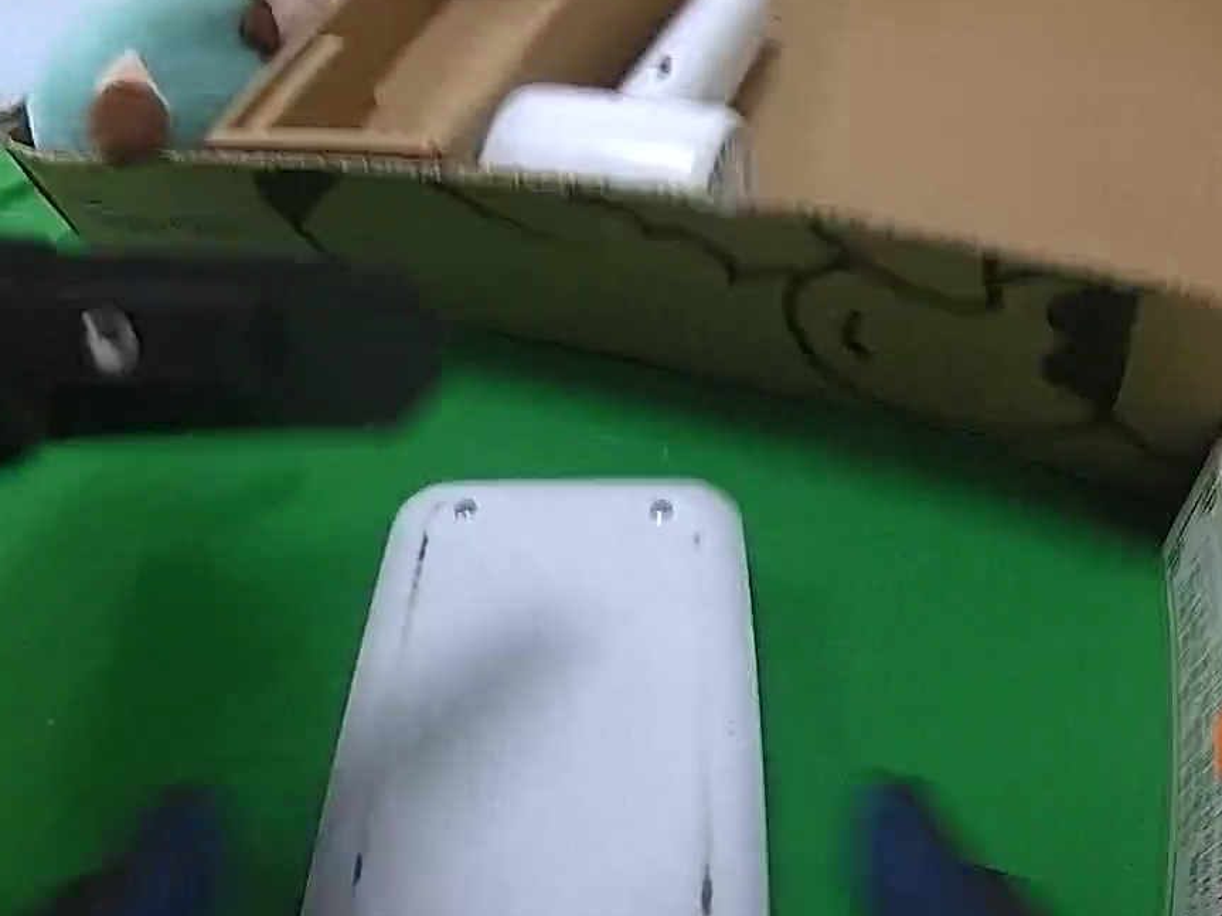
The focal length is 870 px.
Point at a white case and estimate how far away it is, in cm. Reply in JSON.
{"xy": [535, 894], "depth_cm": 9.3}
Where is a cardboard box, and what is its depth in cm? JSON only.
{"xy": [1110, 184], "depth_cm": 19.6}
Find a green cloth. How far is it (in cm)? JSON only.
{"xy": [119, 619], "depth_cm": 17.9}
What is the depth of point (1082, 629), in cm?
14.3
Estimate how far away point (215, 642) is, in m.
0.171
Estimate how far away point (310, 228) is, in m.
0.212
